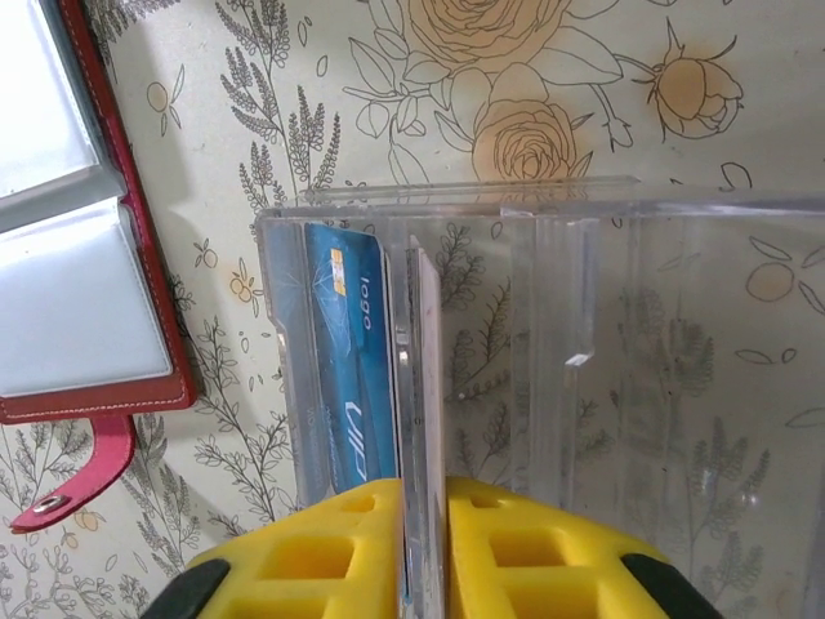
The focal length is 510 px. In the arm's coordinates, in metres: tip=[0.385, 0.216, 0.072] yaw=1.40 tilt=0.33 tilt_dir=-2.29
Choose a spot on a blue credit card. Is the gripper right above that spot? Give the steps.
Blue credit card: pixel (353, 374)
Going straight down, the gripper lands at: (475, 379)
Gap right in the picture ≈ -0.023 m
Gap up in the picture ≈ 0.012 m
Picture right, in the arm's axes = (cos(yaw), sin(yaw)) = (cos(1.40), sin(1.40)) = (0.170, 0.985)
Picture up, in the arm's axes = (-sin(yaw), cos(yaw)) = (-0.985, 0.170)
Move = gap right · picture right + gap up · picture up = -0.023 · (0.170, 0.985) + 0.012 · (-0.985, 0.170) = (-0.016, -0.021) m
Target = tip + move = (0.385, 0.216) + (-0.016, -0.021) = (0.369, 0.195) m
Length of the move = √((-0.016)² + (-0.021)²) = 0.026 m
Lined up (within 0.02 m)? 0.026 ≥ 0.02, so no
